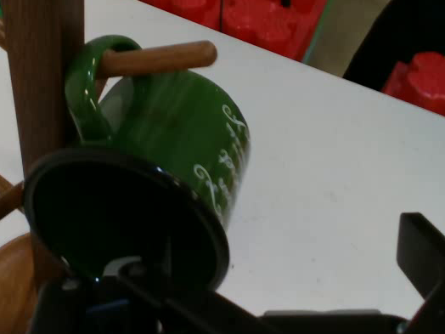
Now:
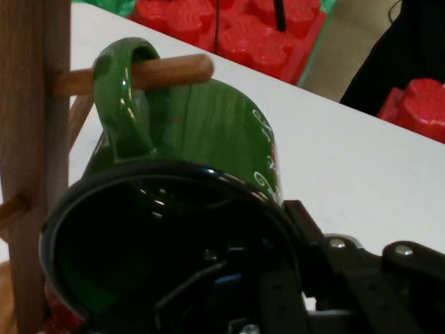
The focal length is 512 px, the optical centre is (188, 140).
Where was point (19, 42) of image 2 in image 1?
[38, 34]
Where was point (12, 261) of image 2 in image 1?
[32, 233]
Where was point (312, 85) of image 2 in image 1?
[317, 60]
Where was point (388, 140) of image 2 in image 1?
[390, 114]
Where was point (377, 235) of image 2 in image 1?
[377, 207]
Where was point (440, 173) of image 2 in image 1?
[440, 146]
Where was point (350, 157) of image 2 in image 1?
[352, 132]
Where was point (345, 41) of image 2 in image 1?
[351, 14]
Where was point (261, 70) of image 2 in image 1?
[265, 46]
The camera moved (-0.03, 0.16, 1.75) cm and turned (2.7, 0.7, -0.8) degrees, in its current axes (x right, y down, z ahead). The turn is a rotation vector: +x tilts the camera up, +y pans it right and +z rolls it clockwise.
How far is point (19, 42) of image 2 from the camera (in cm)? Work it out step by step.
Same point in image 1: (38, 34)
Lens distortion: small
Without the rotation = (38, 34) rotated by (-2.7, -0.7, 0.8) degrees = (34, 56)
Shift in x = 34 - 19 = 15 px
Pixels from centre = 34 - 188 = -154 px
Depth = (focal length * move right - pixels from centre * move ahead) / shift = (512 * (-0.03) - (-154) * 1.75) / 15 = (-15.36 - (-269.5)) / 15 = 254.14 / 15 = 16.9 cm
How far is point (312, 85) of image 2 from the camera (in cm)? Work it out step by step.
Same point in image 1: (317, 60)
Lens distortion: small
Without the rotation = (317, 60) rotated by (-2.7, -0.7, 0.8) degrees = (311, 86)
Shift in x = 311 - 312 = -1 px, too small to triangulate
Depth ≈ 170.7 cm
